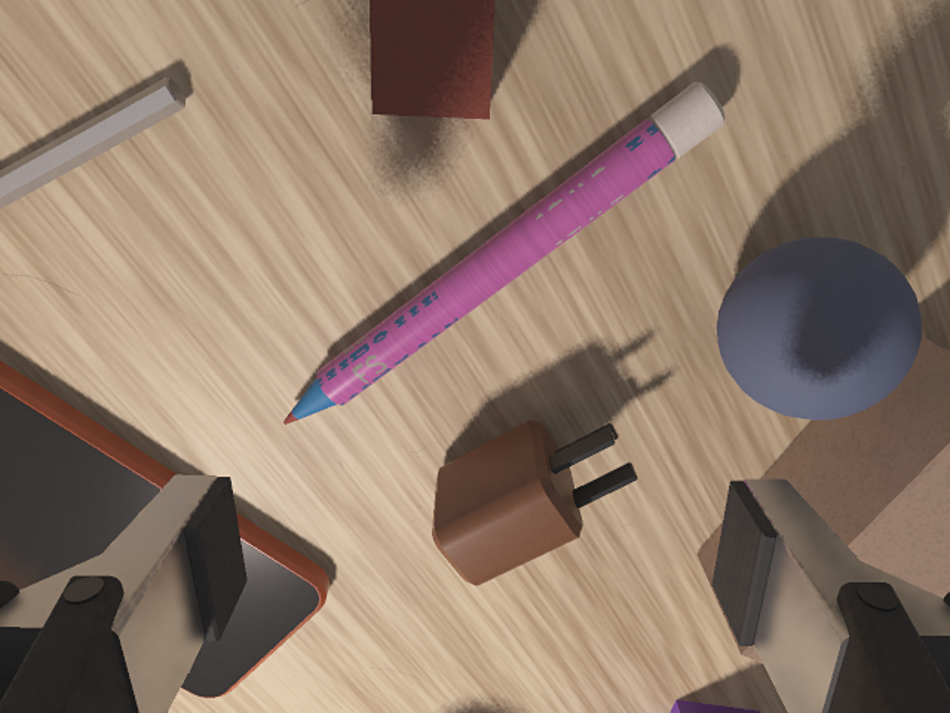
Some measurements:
How far is the charger from the end of the gripper fingers? -> 4.6 centimeters
How far is the marker from the end of the gripper fingers? -> 7.0 centimeters
How far is the phone from the end of the gripper fingers? -> 13.3 centimeters
How far is the spot at pixel <892, 223> from the end of the gripper fingers? -> 13.3 centimeters
How far is the cube seen at <431, 57> from the end of the gripper fingers? -> 9.1 centimeters
